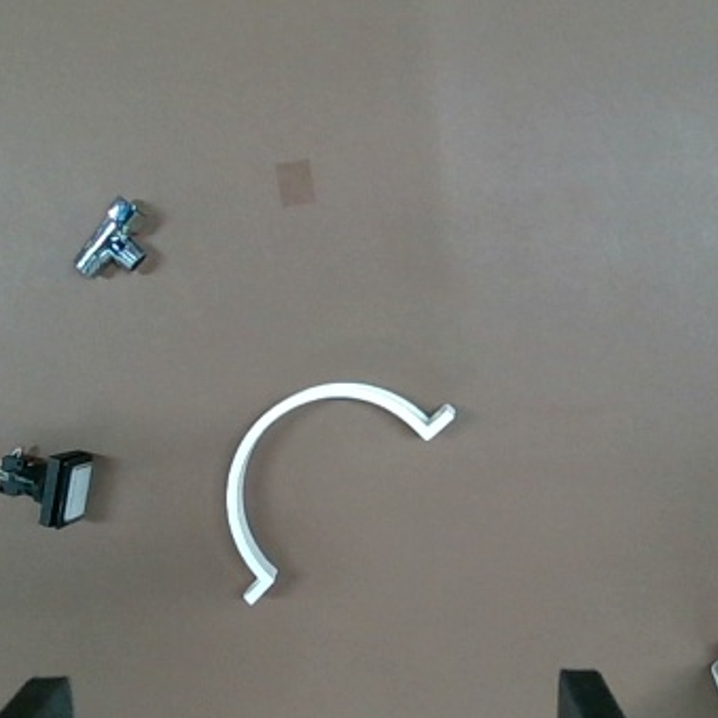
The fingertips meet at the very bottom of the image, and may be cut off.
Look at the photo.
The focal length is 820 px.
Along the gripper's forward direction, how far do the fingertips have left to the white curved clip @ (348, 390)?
0.413 m in the pointing direction.
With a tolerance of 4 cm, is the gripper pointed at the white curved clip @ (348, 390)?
Yes.
